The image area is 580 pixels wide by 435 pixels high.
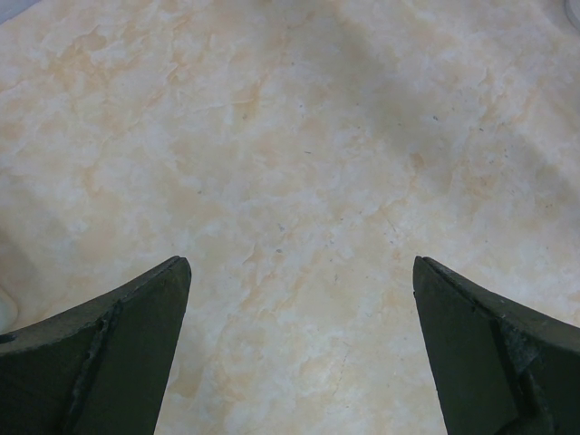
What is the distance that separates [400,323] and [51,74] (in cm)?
48.6

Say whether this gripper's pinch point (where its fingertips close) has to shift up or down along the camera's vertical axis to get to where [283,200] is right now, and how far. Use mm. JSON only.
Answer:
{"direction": "up", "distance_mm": 38}

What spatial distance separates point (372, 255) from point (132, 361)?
35.5 cm

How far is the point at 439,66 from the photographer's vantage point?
468 mm

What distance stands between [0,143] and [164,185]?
191 mm

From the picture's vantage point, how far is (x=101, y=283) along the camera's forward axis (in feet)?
1.379

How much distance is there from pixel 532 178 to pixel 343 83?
0.817 feet

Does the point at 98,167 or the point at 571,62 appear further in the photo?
the point at 571,62

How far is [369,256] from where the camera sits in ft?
1.413

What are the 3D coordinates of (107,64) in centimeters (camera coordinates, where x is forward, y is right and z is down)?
(45.9, -21.3, -17.8)

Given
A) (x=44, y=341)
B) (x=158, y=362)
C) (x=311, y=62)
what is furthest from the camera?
(x=311, y=62)

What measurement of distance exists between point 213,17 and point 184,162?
0.183 meters

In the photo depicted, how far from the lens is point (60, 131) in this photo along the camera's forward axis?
445 mm

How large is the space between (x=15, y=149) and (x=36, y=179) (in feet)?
0.142

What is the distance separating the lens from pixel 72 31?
0.465m

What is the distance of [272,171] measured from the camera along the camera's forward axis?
44.3cm

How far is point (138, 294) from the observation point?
105 millimetres

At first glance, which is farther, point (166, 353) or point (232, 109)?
point (232, 109)

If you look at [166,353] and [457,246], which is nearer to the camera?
[166,353]

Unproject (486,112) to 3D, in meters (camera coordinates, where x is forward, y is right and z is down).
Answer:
(0.460, 0.235, -0.125)

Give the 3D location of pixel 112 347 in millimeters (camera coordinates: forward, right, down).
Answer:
(91, -41, 30)

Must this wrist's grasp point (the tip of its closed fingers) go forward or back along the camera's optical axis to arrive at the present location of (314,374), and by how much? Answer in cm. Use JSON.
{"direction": "forward", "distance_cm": 26.1}

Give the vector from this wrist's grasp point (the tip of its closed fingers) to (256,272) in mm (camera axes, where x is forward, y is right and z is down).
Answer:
(276, -40, 40)

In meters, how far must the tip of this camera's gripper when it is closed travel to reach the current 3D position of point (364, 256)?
0.293

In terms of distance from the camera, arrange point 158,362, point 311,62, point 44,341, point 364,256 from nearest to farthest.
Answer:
point 44,341, point 158,362, point 364,256, point 311,62

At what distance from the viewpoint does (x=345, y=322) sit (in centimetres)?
41.9

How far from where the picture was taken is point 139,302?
105 millimetres
